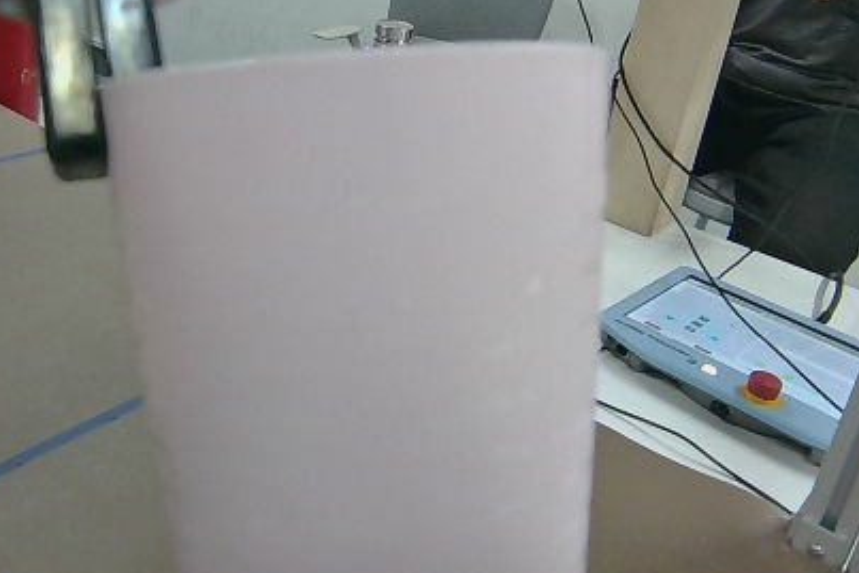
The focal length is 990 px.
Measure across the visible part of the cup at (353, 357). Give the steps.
Actual size ~ 7.1 cm
Edge pixels: (139, 357), (593, 357)
Size in the image = 593 - 139 = 454 px
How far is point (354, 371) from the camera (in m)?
0.137
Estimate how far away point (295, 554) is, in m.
0.146
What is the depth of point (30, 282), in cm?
78.5
